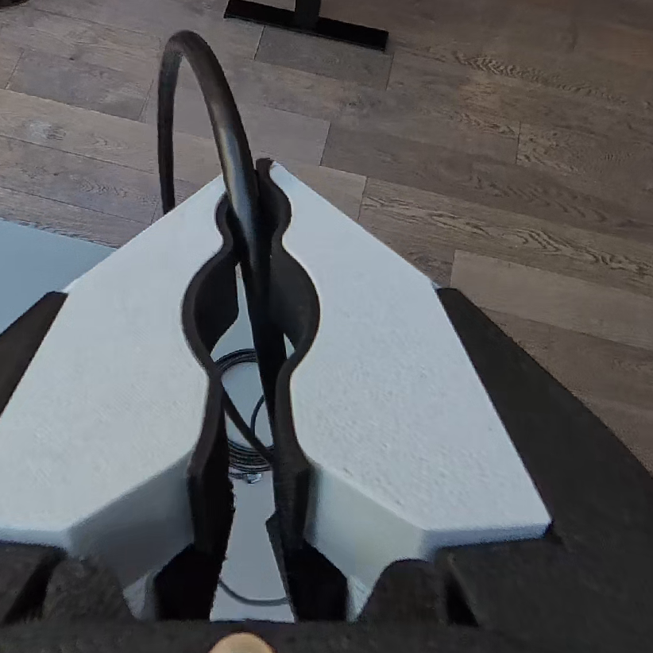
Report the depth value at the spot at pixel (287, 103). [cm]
around 199.8 cm
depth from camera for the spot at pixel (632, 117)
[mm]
around 2152 mm
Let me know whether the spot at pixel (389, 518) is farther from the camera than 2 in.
yes
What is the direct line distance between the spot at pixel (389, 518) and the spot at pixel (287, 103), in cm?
around 207.8 cm
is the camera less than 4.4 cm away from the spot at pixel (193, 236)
no
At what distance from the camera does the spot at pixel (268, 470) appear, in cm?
around 101.2 cm
